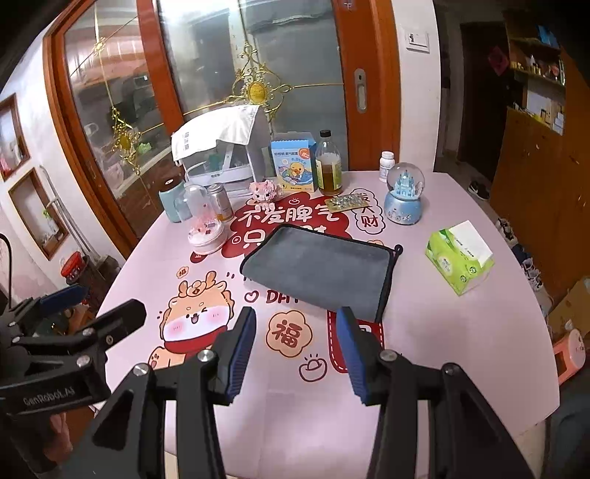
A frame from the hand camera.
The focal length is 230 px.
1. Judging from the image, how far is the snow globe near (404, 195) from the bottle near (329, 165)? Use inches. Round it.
9in
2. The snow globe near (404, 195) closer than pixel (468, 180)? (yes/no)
Yes
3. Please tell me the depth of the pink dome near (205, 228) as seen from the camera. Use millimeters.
538mm
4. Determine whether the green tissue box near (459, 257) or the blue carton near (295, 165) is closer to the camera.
The green tissue box
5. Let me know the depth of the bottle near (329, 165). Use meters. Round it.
0.59m
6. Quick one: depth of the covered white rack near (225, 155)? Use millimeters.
639mm
